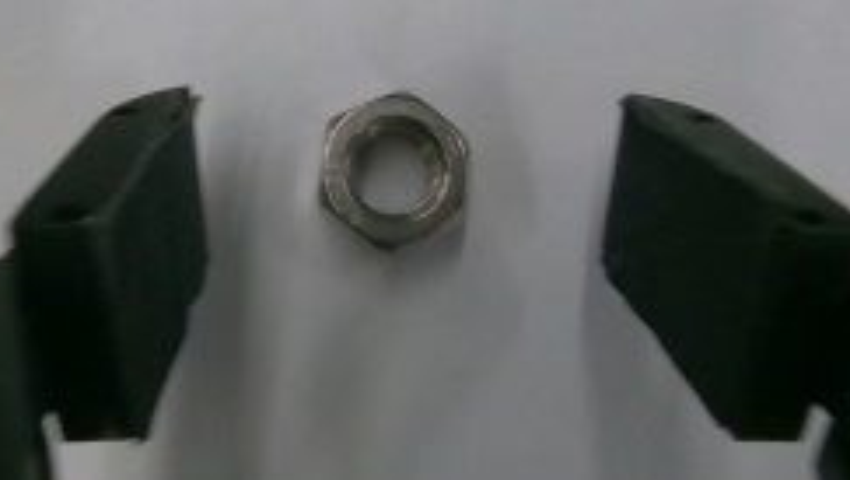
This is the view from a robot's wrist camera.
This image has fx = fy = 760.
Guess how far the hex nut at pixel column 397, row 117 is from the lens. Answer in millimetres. The hex nut at pixel column 397, row 117 sits about 110 mm away.
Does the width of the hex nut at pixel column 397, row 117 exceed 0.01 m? yes
